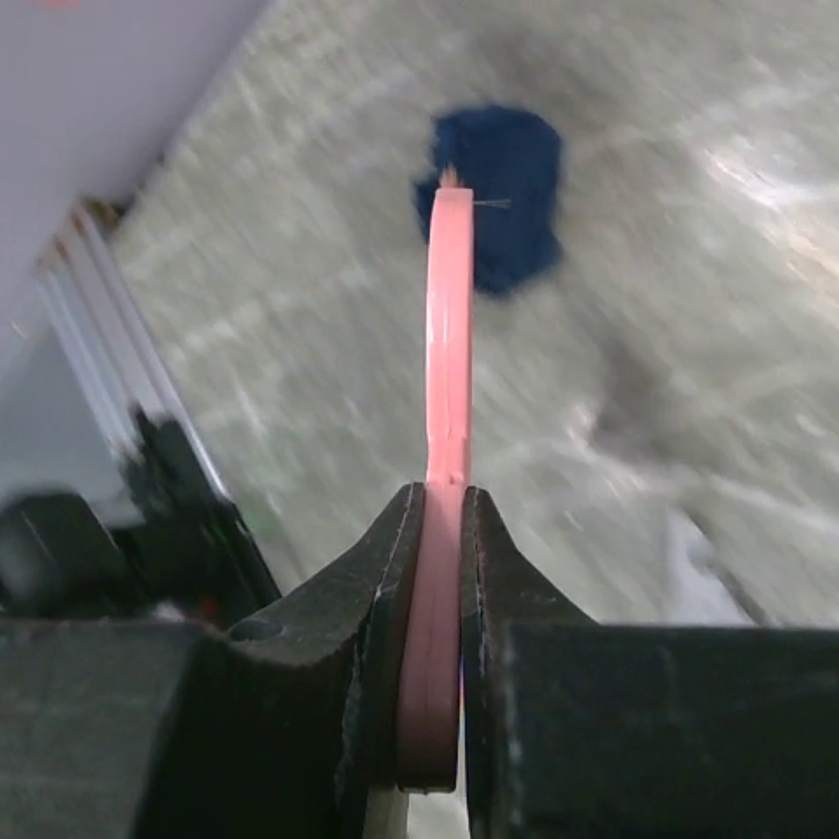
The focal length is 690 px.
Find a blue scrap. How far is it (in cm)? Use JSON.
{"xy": [502, 149], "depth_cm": 35.5}
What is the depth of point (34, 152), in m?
0.49
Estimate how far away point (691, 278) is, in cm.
31.9
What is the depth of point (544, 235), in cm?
35.1
